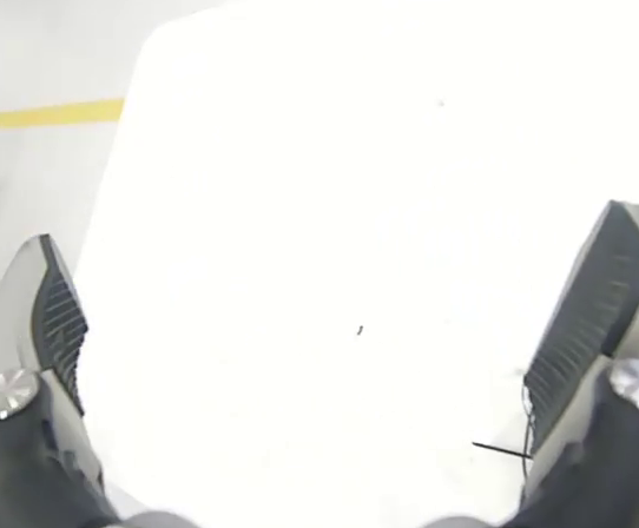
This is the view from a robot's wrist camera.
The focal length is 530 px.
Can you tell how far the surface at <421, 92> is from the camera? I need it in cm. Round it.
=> 45cm.
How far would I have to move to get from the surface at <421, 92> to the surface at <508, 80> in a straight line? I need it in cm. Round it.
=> 8cm.
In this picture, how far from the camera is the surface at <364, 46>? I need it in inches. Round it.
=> 20in.
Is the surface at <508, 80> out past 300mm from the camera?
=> Yes.
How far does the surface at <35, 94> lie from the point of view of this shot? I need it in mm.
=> 2641mm.
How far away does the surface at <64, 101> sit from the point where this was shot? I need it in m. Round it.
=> 2.42m.
